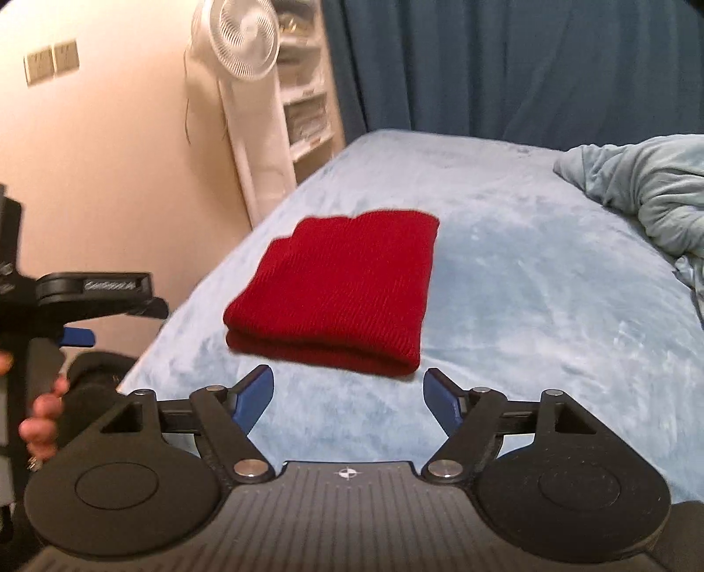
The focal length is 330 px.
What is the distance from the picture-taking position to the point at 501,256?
57.1cm

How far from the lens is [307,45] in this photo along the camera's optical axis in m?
1.044

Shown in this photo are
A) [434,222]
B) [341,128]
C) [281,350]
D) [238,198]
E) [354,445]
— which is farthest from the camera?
[341,128]

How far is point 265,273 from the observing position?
456 mm

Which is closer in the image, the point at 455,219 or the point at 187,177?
the point at 455,219

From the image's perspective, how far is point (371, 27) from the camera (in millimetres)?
1067

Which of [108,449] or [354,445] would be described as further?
[354,445]

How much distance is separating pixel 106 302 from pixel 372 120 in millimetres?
1502

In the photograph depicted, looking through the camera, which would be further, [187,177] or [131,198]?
[187,177]

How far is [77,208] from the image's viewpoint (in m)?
0.593

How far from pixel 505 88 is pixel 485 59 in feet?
0.527

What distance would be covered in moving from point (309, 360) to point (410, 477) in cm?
35.0

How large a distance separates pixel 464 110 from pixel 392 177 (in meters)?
0.674

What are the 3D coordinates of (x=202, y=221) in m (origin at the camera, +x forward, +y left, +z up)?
(1.081, 0.545, 0.276)

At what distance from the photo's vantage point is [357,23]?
1.068 meters

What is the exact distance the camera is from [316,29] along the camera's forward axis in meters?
1.123

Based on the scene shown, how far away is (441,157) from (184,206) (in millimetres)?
908

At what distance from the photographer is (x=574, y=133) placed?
1073 millimetres

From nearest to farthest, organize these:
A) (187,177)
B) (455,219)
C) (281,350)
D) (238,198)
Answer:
(281,350) → (455,219) → (187,177) → (238,198)

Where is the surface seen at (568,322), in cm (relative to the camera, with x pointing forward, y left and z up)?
(42.3, -32.5, -3.7)

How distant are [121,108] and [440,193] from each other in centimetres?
92.7

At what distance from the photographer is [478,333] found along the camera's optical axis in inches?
16.93

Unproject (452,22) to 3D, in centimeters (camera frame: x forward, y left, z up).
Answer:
(95.6, -41.0, 113.7)
